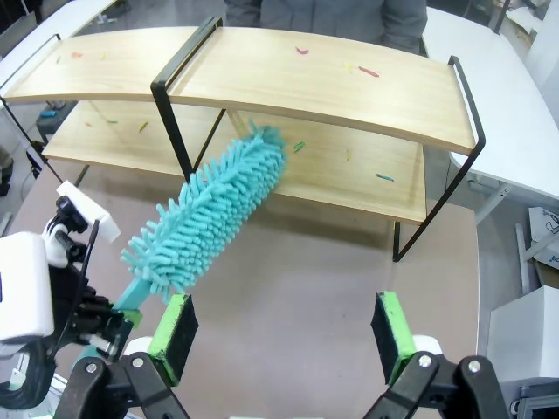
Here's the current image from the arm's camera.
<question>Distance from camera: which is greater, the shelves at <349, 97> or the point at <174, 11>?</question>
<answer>The point at <174, 11>.</answer>
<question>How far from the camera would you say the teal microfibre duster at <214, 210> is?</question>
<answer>0.374 metres.</answer>
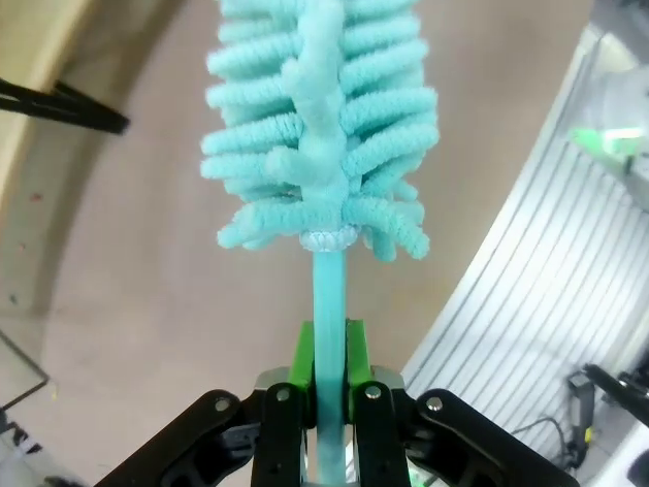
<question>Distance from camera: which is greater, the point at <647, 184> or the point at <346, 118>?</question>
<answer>The point at <647, 184>.</answer>
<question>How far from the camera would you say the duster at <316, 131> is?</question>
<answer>0.093 metres.</answer>
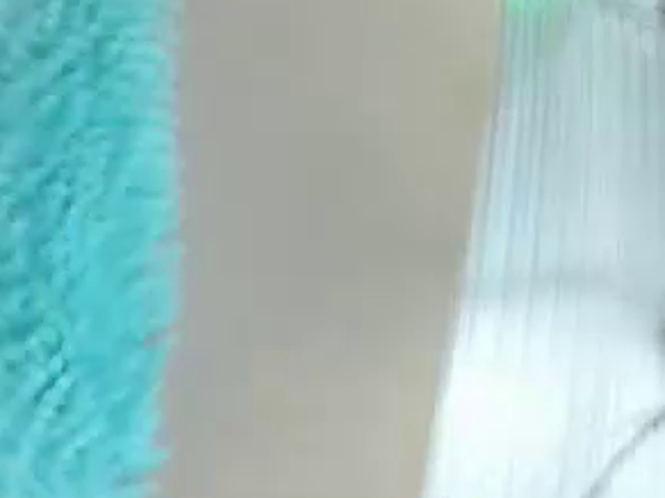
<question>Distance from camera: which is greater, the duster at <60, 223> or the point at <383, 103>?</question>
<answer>The point at <383, 103>.</answer>
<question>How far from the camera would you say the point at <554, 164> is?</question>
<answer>0.782 metres.</answer>
